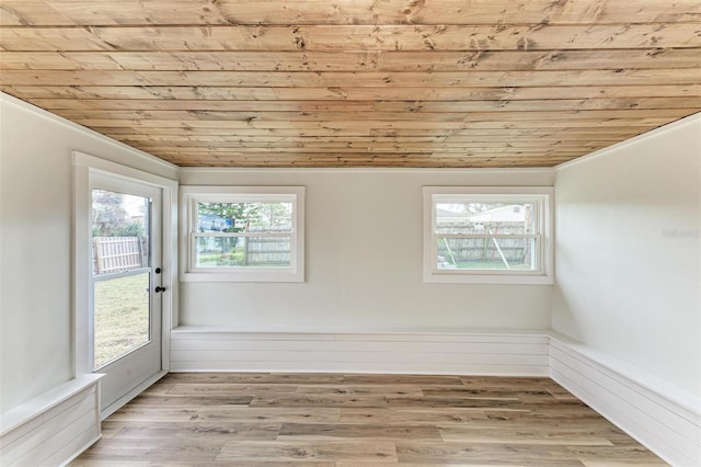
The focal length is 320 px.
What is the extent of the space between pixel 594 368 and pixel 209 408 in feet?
10.9

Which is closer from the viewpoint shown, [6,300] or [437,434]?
[6,300]

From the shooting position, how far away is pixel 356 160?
11.0 feet

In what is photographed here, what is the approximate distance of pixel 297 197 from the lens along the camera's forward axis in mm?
3680

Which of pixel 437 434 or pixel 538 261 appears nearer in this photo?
pixel 437 434

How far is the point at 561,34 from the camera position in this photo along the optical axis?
51.1 inches

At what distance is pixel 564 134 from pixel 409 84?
4.99 ft

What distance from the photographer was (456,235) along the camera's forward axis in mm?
3740

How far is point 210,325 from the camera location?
367 cm

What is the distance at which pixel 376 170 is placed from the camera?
3.65 metres

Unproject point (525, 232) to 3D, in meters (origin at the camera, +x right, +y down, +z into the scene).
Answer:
(2.03, -0.01, 3.77)

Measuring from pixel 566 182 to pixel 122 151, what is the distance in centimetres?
426

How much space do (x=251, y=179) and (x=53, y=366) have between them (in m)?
2.31

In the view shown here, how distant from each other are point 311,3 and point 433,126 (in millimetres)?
1350

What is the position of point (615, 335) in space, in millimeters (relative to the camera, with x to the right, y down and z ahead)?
(2242, 868, 2750)

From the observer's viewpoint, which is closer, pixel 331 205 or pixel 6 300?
pixel 6 300

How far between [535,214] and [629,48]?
2.63 m

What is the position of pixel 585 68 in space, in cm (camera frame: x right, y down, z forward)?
(111, -78, 153)

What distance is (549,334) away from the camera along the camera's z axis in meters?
3.43

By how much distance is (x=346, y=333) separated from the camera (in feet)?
11.4

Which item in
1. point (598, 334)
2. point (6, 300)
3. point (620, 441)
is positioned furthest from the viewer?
point (598, 334)

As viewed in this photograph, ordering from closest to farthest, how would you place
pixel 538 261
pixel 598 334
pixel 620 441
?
pixel 620 441 < pixel 598 334 < pixel 538 261

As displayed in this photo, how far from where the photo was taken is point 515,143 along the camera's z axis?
2.71 meters
